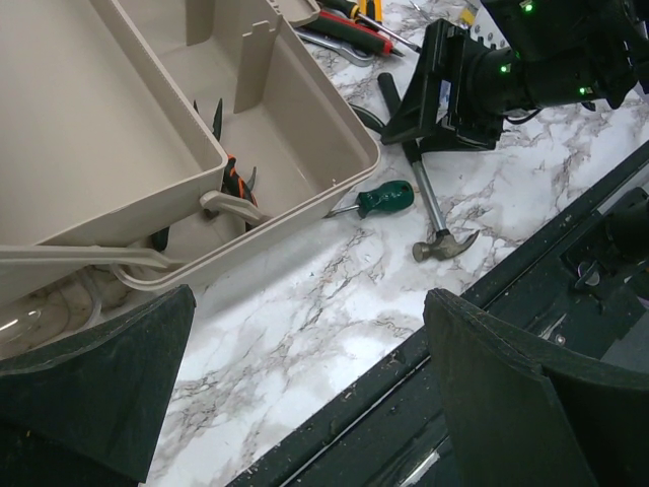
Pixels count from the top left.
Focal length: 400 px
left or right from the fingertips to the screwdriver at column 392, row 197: Right
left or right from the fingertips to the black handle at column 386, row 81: Right
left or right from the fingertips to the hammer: Right
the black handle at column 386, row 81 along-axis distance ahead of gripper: 15.5 inches
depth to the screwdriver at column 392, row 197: 16.1 inches
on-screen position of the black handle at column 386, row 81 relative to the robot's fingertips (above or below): Above
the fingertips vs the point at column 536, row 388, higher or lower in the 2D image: Higher
